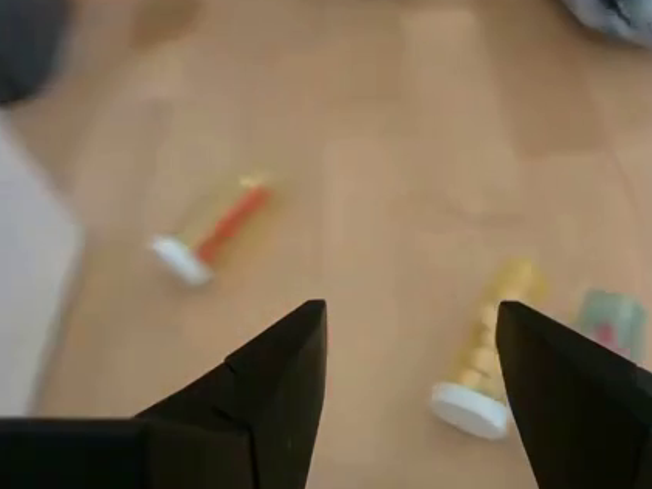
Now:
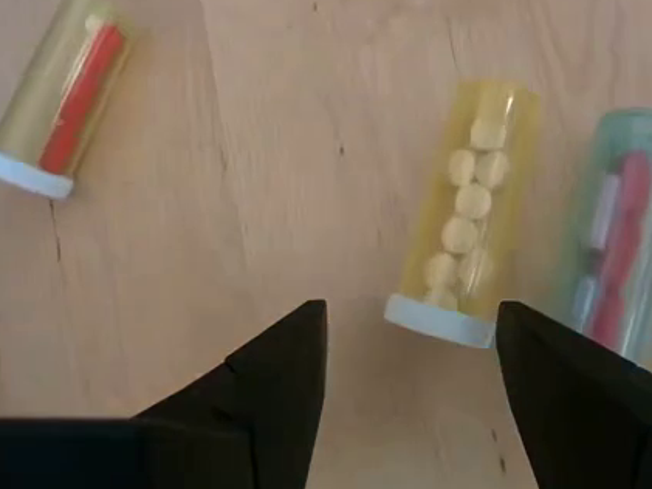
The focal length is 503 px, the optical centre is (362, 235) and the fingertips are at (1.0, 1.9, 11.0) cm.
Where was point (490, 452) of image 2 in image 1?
out of view
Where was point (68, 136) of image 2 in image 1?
[217, 246]
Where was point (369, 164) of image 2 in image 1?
[426, 307]
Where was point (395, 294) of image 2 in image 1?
[440, 382]
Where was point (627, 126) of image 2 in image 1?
[601, 301]
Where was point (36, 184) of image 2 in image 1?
[187, 270]
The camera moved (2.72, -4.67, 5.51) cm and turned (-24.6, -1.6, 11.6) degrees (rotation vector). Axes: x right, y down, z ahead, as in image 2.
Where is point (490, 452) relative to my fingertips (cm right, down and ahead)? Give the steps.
In image 1: out of view, so can't triangulate
Depth by eye ≈ 12.9 cm
Right of the camera = (x - centre x) · depth / focal length = (490 - 362) · 12.9 / 503 = 3.3 cm
Down from the camera = (y - centre y) · depth / focal length = (452 - 235) · 12.9 / 503 = 5.6 cm
From the fingertips = (right, down, depth) - fingertips = (3.3, 5.6, 12.9) - (1.0, 1.9, 11.0) = (2.3, 3.7, 1.9) cm
Between the fingers? no
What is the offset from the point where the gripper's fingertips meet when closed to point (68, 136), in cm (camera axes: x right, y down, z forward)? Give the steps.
In image 1: (217, 246)
Lens distortion: small
With the camera's turn undone = (217, 246) rotated by (24.6, 1.6, -11.6) degrees = (205, 52)
Parallax in x = 205 - 68 = 137 px
Pixels from centre = 205 - 362 = -157 px
Depth = (focal length · move right - pixels from centre · move ahead) / parallax = (503 · 2.72 - (-157) · 5.51) / 137 = (1368.16 - (-865.07)) / 137 = 2233.23 / 137 = 16.3 cm
Right of the camera = (x - centre x) · depth / focal length = (68 - 362) · 16.3 / 503 = -9.5 cm
Down from the camera = (y - centre y) · depth / focal length = (136 - 235) · 16.3 / 503 = -3.2 cm
From the fingertips = (right, down, depth) - fingertips = (-9.5, -3.2, 16.3) - (1.0, 1.9, 11.0) = (-10.5, -5.1, 5.3) cm
Between the fingers? no
